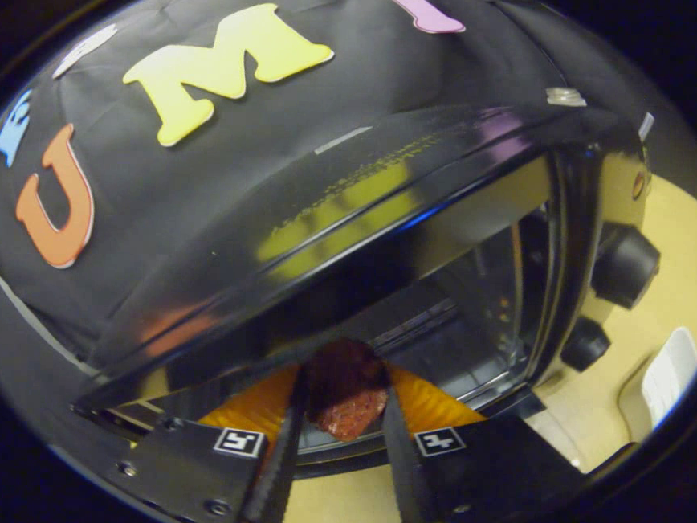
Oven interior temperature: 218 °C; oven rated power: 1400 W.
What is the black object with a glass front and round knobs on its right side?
It is a toaster oven.
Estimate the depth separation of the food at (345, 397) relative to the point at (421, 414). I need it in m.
It's 0.025 metres deeper.
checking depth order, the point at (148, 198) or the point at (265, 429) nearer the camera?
The point at (265, 429) is nearer the lens.
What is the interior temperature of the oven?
The interior temperature of the oven is 218 °C.
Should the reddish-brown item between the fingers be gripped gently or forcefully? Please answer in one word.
Gently
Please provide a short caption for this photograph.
Robotic gripper holding an item before a countertop appliance
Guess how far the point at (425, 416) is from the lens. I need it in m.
I'd estimate 0.080 metres.
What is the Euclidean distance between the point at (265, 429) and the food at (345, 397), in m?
Around 0.046 metres, point to point.
